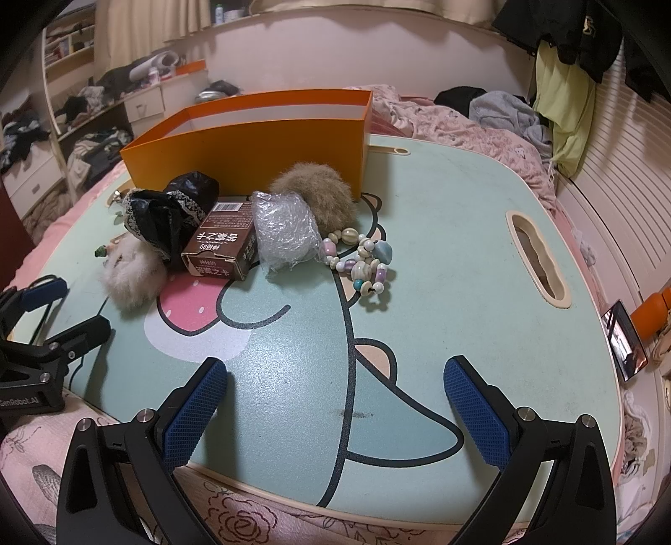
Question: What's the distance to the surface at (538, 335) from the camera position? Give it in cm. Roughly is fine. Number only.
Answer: 13

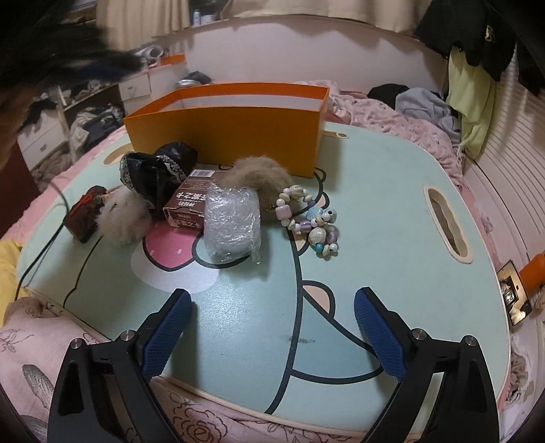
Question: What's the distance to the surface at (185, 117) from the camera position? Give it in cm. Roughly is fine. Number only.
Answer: 17

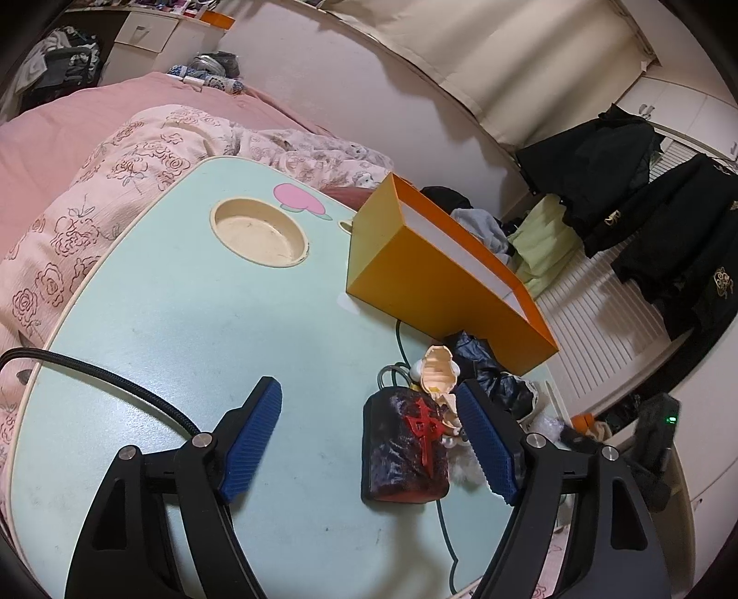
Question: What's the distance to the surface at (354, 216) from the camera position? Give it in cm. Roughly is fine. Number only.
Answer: 31

